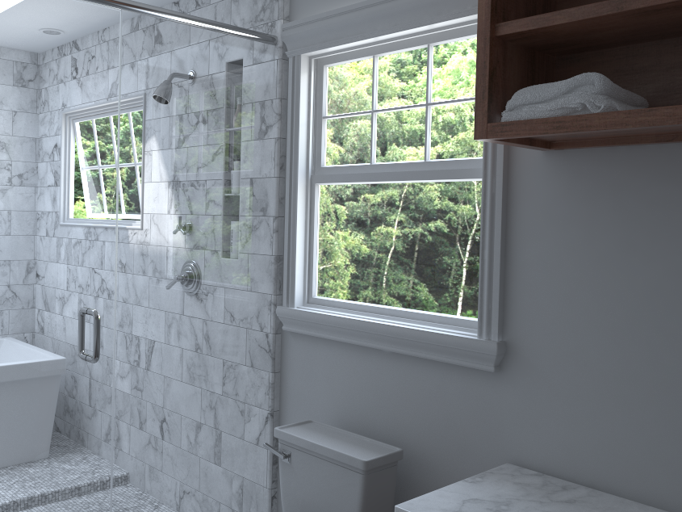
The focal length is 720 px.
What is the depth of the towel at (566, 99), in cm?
182.8
